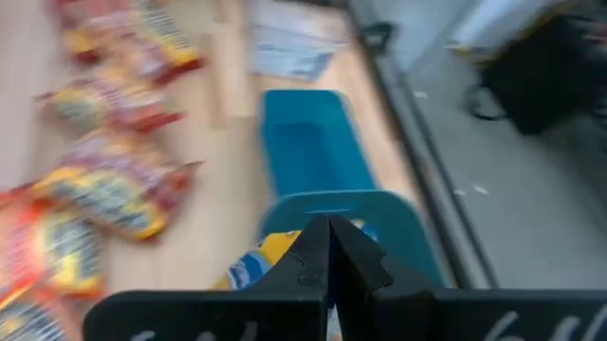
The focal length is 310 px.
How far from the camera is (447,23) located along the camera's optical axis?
8.294 feet

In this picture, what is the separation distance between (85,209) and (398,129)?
47.9 centimetres

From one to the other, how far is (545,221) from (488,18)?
1456mm

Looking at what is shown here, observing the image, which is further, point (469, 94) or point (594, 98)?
point (469, 94)

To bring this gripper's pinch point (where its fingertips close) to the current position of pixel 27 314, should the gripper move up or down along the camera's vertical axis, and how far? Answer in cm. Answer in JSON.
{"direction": "down", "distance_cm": 9.3}

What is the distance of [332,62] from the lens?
1.949ft

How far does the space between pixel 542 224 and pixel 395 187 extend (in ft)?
5.908

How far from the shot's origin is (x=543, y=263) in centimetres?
163.9

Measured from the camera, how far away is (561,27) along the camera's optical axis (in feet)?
5.510

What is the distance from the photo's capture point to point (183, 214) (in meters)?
0.371

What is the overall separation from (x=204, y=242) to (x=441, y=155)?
5.543ft

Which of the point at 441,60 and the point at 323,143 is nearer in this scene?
the point at 323,143

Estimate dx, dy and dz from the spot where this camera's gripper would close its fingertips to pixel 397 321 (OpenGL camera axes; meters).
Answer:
(0.005, -0.006, 0.059)

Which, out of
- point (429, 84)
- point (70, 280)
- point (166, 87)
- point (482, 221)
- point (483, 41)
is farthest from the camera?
point (483, 41)

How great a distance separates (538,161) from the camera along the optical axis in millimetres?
2034

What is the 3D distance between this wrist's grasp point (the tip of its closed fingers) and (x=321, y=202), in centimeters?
20.5

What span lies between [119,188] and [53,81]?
8.27 inches

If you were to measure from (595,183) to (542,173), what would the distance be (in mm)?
491

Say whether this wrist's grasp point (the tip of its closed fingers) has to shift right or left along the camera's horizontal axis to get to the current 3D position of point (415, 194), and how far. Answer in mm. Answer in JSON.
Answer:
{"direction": "right", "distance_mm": 178}

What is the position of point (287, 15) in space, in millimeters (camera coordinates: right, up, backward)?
(-29, 318, -619)

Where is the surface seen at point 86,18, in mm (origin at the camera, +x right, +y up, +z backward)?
(-282, 202, -397)

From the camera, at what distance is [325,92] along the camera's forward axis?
17.84 inches

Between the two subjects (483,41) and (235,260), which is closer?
(235,260)

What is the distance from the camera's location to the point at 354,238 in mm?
84

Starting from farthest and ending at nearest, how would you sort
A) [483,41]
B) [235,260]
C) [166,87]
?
1. [483,41]
2. [166,87]
3. [235,260]

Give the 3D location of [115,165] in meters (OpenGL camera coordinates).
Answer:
(-0.192, 0.007, -0.313)

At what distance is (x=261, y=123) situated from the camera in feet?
1.444
